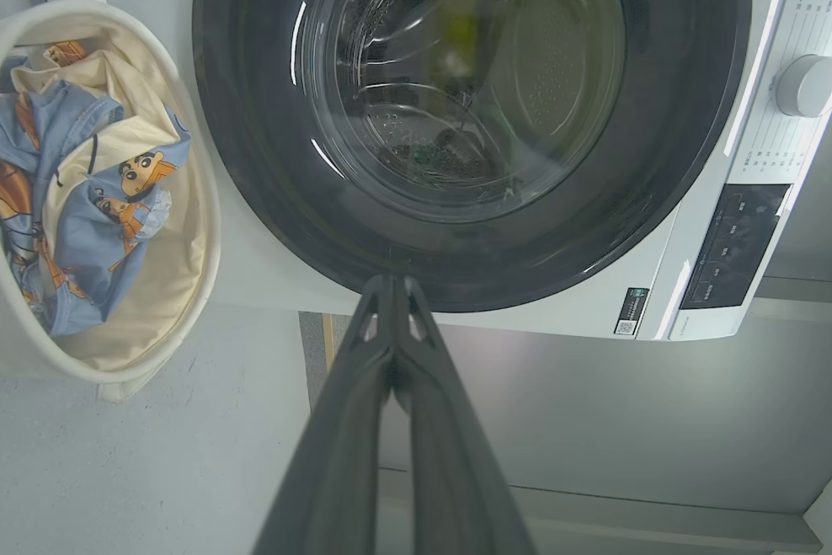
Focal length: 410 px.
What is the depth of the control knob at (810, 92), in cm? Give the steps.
Physical size ~ 5.5 cm
Edge pixels: (807, 116), (815, 55)
Size in the image = sqrt((815 - 807)**2 + (116 - 55)**2) = 62 px
Distance from the camera = focal length * physical size / size in the image = 410 * 5.5 / 62 = 36.4 cm
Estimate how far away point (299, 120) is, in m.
0.427
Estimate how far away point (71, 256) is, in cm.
31.8
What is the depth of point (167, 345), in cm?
39.4
